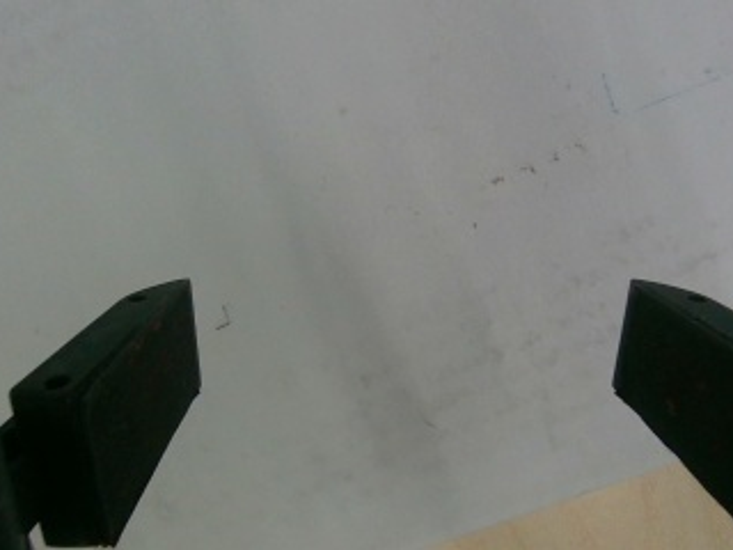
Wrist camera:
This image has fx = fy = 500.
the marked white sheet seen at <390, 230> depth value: 17.4 cm
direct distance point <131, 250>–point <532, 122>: 14.7 cm
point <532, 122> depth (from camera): 17.0 cm
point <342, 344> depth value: 17.8 cm
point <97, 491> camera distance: 6.2 cm
